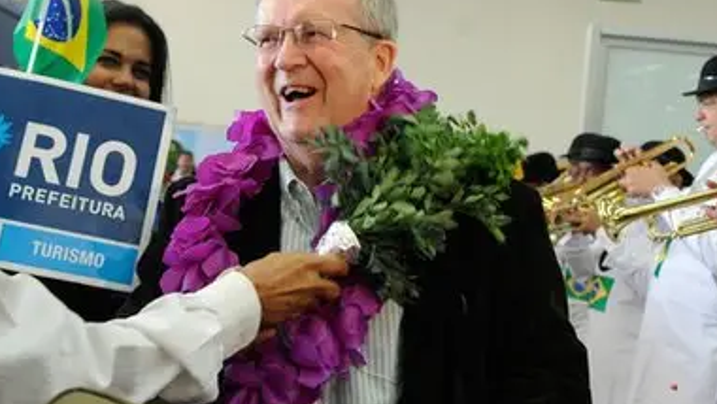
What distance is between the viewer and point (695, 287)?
4729mm

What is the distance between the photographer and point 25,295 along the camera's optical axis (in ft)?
4.59

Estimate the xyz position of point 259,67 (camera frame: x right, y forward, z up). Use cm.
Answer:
(-21, 220, 29)

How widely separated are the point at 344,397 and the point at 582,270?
4.03 metres

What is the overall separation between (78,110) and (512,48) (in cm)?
924

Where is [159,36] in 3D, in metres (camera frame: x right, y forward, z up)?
(-0.61, 3.19, 0.51)

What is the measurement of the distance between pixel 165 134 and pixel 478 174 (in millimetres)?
771

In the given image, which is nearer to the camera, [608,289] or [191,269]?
[191,269]

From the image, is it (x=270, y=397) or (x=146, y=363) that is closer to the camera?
(x=146, y=363)

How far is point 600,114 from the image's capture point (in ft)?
20.3

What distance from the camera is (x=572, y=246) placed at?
5.72 meters

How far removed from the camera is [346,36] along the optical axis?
2.14m

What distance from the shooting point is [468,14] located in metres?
11.2

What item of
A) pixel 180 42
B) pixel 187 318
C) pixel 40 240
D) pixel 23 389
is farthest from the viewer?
pixel 180 42

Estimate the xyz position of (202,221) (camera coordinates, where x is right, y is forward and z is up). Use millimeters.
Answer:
(-320, 2142, -41)

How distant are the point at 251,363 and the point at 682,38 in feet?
15.6

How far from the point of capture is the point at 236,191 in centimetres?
219

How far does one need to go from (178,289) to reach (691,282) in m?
3.24

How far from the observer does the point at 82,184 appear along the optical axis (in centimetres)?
234

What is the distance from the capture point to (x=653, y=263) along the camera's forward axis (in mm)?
5388

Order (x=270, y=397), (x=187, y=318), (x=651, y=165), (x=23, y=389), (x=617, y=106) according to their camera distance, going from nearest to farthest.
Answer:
(x=23, y=389), (x=187, y=318), (x=270, y=397), (x=651, y=165), (x=617, y=106)

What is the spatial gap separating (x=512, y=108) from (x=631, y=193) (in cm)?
623

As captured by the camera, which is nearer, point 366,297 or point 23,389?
point 23,389
